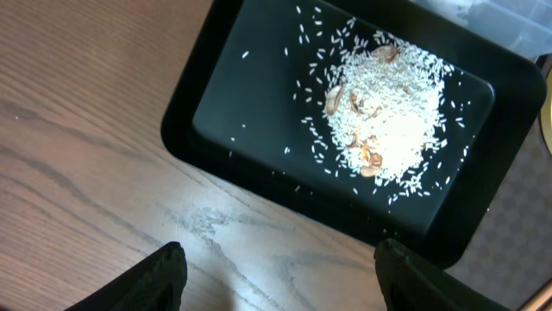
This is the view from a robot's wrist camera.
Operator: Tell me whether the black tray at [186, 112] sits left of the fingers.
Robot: Yes.
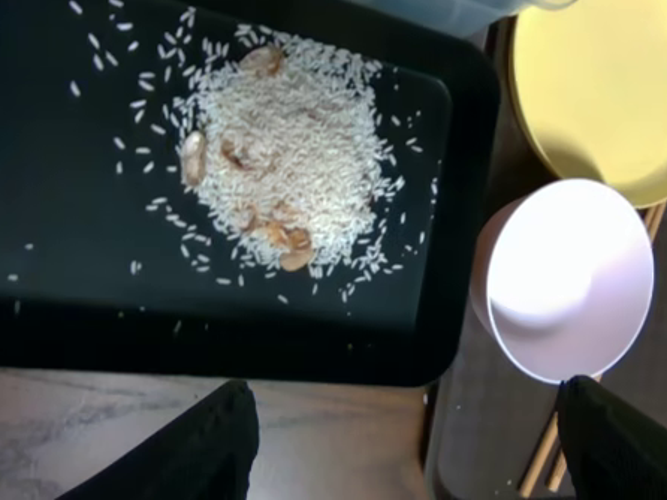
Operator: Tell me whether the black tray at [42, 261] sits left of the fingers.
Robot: Yes.
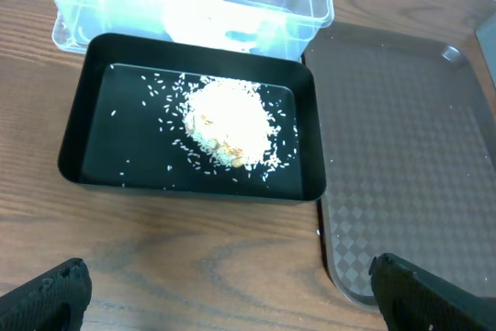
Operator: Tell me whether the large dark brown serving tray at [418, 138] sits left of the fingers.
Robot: No.
